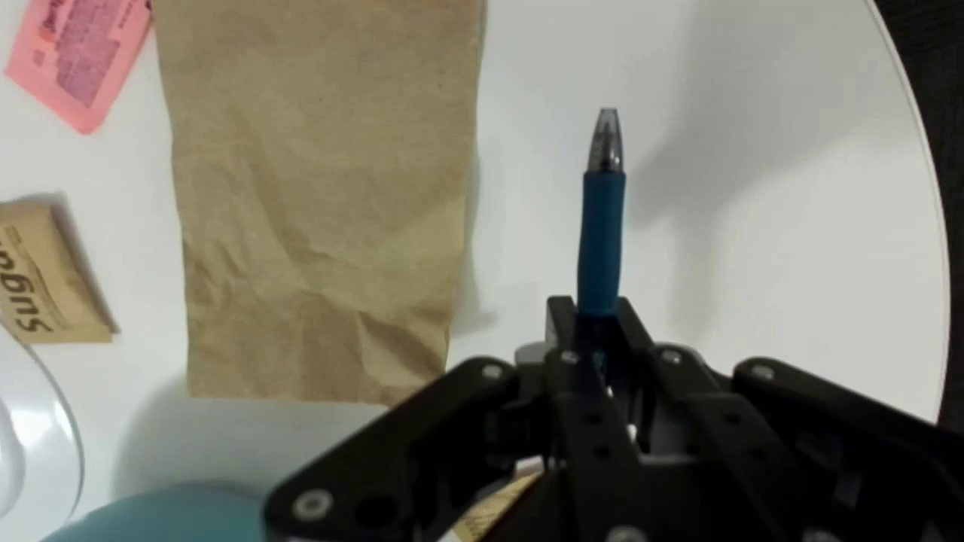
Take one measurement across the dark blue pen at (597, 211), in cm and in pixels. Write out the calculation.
Real span ≈ 1.0 cm
Opposite edges: (582, 211), (622, 213)
Span in pixels = √((622 - 582)² + (213 - 211)²) = 40 px
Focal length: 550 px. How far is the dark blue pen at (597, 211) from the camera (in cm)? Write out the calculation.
Depth = focal length × real span / span in pixels = 550 × 1.0 / 40 = 13.8 cm
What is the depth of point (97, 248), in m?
0.214
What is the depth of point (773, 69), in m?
0.172
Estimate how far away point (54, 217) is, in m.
0.210
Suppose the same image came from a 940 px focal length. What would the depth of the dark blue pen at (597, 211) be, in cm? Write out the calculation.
Depth = focal length × real span / span in pixels = 940 × 1.0 / 40 = 23.5 cm
